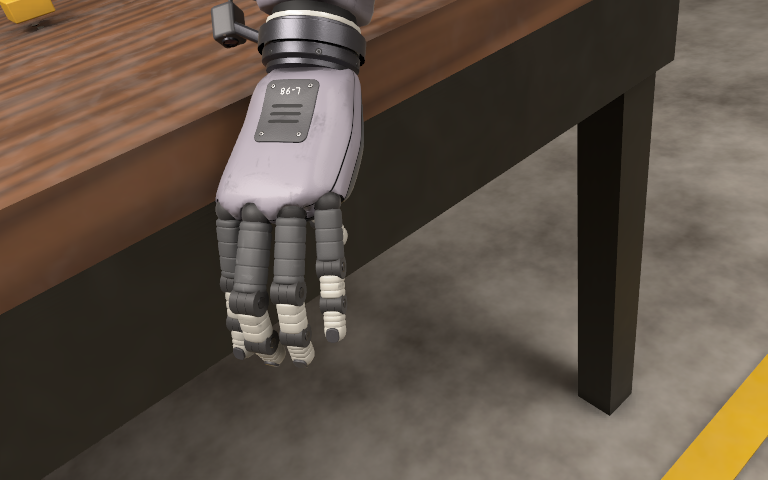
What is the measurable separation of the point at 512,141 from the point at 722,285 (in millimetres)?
963

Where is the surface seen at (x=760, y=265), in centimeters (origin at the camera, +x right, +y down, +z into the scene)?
(84.7, 5.7, 137.3)

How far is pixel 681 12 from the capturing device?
2.664 m

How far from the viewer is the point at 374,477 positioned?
3.704ft

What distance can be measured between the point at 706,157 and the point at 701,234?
14.63 inches

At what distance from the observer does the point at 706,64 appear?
2219 millimetres

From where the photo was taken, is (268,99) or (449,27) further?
(449,27)

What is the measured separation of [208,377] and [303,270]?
118.0 centimetres

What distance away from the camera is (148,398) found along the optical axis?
46.5 cm

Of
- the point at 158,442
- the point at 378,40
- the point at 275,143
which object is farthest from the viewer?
the point at 158,442

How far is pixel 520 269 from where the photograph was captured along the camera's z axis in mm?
1515

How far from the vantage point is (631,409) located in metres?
1.142

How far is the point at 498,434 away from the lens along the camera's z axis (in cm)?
115.2

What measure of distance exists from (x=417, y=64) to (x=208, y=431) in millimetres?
1033

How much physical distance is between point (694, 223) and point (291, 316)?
4.778ft

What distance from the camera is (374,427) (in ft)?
3.997

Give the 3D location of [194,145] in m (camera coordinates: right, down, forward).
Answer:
(-0.129, -0.064, 0.415)

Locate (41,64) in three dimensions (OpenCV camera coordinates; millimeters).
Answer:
(-340, -174, 606)

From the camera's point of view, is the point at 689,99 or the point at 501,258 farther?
the point at 689,99

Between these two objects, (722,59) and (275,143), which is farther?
(722,59)

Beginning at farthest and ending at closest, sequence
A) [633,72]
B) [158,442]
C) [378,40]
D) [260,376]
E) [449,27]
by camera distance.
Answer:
[260,376], [158,442], [633,72], [449,27], [378,40]

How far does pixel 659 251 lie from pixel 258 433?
1.018 metres

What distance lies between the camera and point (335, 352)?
1.405 m
